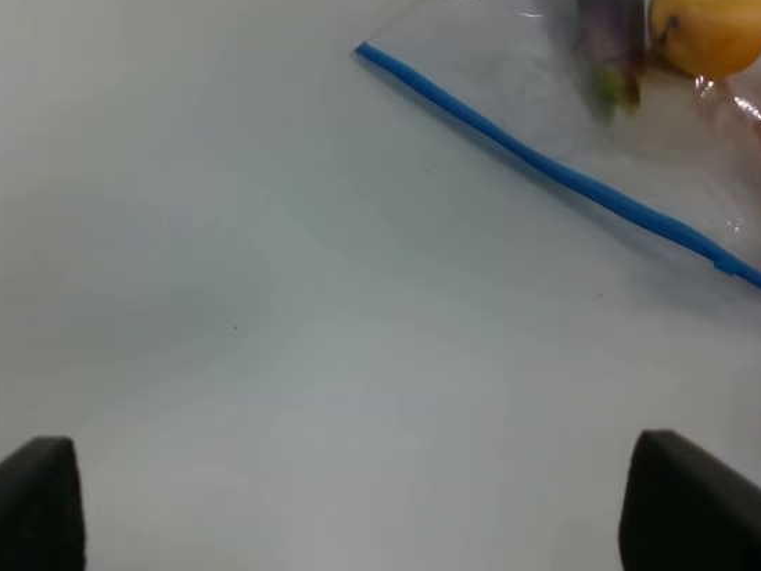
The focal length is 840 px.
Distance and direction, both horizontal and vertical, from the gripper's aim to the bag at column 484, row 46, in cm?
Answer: 7.8 cm to the right, 1.8 cm up
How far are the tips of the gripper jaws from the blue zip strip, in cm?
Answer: 29.6 cm
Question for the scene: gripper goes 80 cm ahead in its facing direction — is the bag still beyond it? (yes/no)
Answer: no
